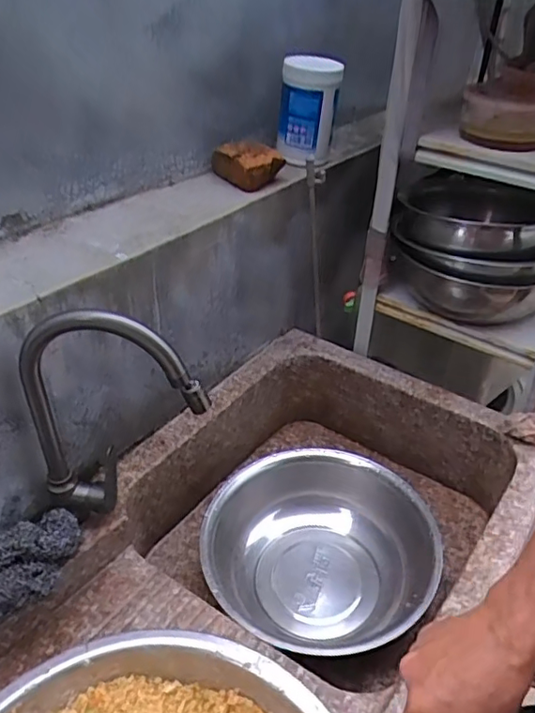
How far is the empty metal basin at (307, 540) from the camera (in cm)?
87.0
